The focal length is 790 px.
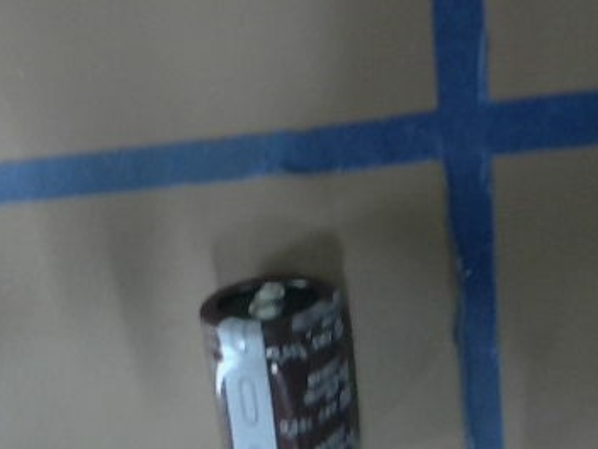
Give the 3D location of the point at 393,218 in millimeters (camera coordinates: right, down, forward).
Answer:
(20, -1, 173)

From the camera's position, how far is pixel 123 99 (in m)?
0.173

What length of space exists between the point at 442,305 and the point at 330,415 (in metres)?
0.037

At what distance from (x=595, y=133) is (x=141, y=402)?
0.400 ft

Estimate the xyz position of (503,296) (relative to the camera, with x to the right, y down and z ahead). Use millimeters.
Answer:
(45, 16, 175)

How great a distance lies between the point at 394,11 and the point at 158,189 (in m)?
0.064

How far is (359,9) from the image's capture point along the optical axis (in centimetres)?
16.1

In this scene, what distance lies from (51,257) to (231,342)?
2.31 inches

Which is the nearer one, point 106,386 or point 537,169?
point 537,169

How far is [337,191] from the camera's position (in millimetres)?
173

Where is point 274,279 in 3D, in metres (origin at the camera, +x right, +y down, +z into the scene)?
(-0.006, 0.013, 0.179)

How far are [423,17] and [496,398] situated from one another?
8.7 cm

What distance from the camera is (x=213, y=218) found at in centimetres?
17.8

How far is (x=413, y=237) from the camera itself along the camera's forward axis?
174 millimetres

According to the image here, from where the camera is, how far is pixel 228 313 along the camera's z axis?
0.161 meters

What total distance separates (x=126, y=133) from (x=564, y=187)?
0.095 m

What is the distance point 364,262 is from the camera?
177 millimetres

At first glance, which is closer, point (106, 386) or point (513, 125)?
point (513, 125)

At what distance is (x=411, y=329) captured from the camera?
180mm

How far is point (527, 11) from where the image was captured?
0.518 feet
